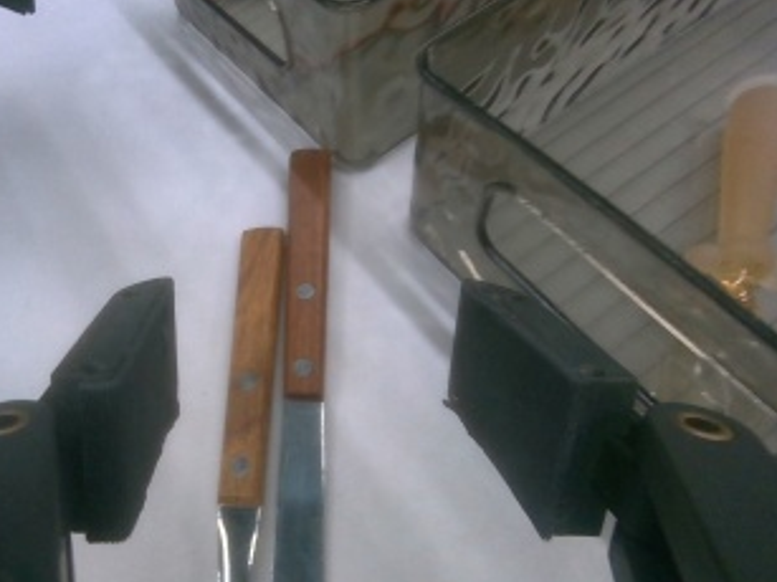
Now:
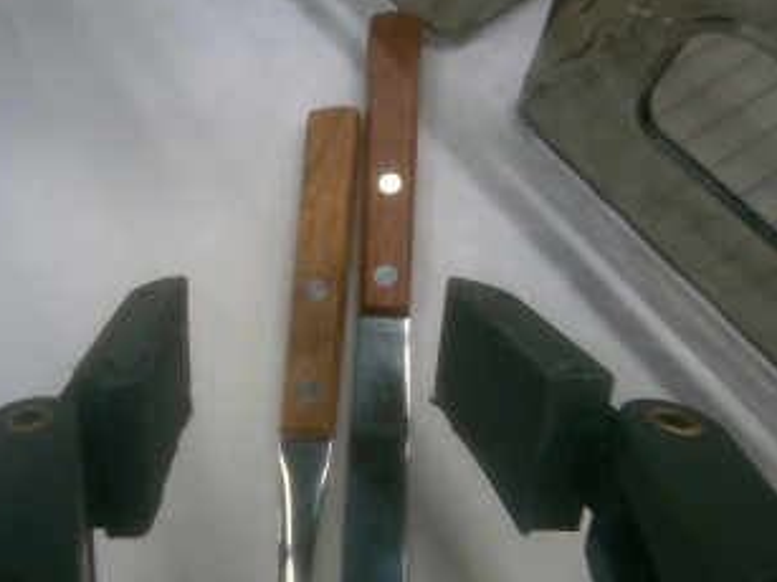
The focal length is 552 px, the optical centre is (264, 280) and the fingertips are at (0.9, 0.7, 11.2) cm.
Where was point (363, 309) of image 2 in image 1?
[286, 395]
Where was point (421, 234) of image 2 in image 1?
[332, 331]
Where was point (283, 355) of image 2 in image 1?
[221, 435]
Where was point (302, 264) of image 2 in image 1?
[236, 361]
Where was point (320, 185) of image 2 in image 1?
[250, 294]
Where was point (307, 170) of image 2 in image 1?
[240, 281]
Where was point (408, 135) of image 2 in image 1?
[320, 250]
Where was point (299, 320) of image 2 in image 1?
[233, 407]
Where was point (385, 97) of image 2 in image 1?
[302, 219]
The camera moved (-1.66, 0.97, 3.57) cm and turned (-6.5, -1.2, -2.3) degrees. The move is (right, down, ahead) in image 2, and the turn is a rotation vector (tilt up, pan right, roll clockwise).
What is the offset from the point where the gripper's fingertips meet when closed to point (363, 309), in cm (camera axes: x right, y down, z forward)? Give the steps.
Same point in image 1: (286, 395)
Lens distortion: small
With the camera's turn undone = (286, 395) rotated by (6.5, 1.2, 2.3) degrees = (294, 332)
Shift in x = 294 - 363 = -69 px
Pixels from centre = 294 - 264 = 30 px
Depth = (focal length * move right - pixels from centre * move ahead) / shift = (552 * (-1.66) - 30 * 3.57) / (-69) = (-916.32 - 107.1) / (-69) = -1023.42 / (-69) = 14.8 cm
Right of the camera = (x - centre x) * depth / focal length = (363 - 264) * 14.8 / 552 = 2.7 cm
Down from the camera = (y - centre y) * depth / focal length = (309 - 280) * 14.8 / 552 = 0.8 cm
Offset = (right, down, depth) - fingertips = (2.7, 0.8, 14.8) - (0.9, 0.7, 11.2) = (1.8, 0.1, 3.6) cm
Between the fingers? no
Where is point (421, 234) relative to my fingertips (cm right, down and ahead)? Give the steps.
Same point in image 1: (332, 331)
Lens distortion: small
With the camera's turn undone = (332, 331) rotated by (6.5, 1.2, 2.3) degrees = (343, 271)
Shift in x = 343 - 421 = -78 px
Pixels from centre = 343 - 264 = 79 px
Depth = (focal length * move right - pixels from centre * move ahead) / shift = (552 * (-1.66) - 79 * 3.57) / (-78) = (-916.32 - 282.03) / (-78) = -1198.35 / (-78) = 15.4 cm
Right of the camera = (x - centre x) * depth / focal length = (421 - 264) * 15.4 / 552 = 4.4 cm
Down from the camera = (y - centre y) * depth / focal length = (234 - 280) * 15.4 / 552 = -1.3 cm
Offset = (right, down, depth) - fingertips = (4.4, -1.3, 15.4) - (0.9, 0.7, 11.2) = (3.5, -2.0, 4.2) cm
Between the fingers? no
